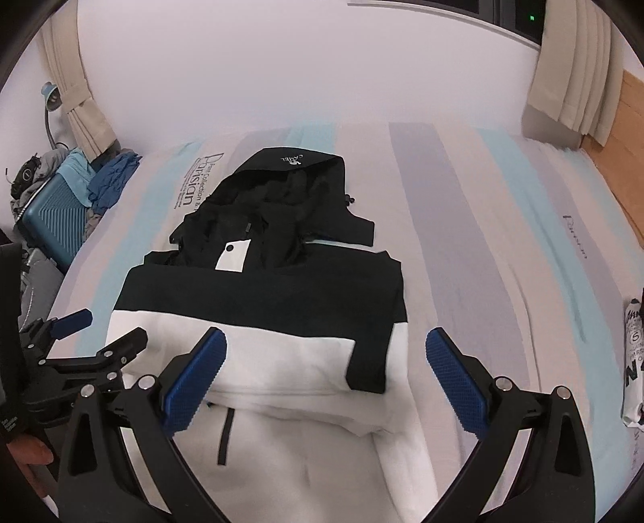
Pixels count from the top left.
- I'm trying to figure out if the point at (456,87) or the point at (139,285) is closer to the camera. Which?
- Between the point at (139,285) and the point at (456,87), the nearer to the camera turns out to be the point at (139,285).
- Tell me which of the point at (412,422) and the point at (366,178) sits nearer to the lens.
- When the point at (412,422) and the point at (366,178) are compared by distance to the camera, the closer is the point at (412,422).
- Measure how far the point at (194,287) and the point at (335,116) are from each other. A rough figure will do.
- Going straight from the point at (194,287) to the point at (335,116) covers 63 centimetres.
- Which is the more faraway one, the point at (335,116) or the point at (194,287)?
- Ranking the point at (335,116) and the point at (194,287) by depth, the farther comes out as the point at (335,116).
